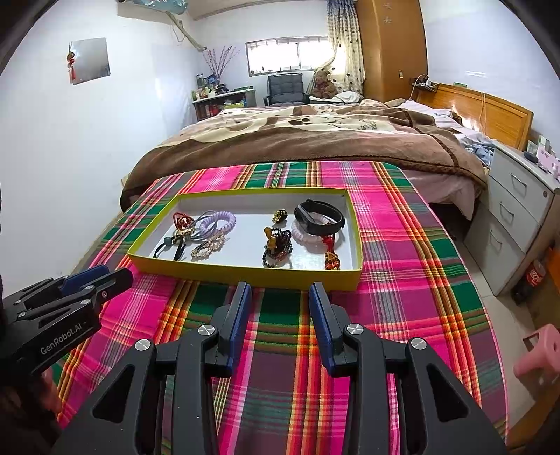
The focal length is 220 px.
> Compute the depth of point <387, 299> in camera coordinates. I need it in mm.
186
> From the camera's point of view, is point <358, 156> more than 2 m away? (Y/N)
N
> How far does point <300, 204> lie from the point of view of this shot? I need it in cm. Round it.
28
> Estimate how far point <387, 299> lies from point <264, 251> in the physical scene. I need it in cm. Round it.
15
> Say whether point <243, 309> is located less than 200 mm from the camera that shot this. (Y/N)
Y
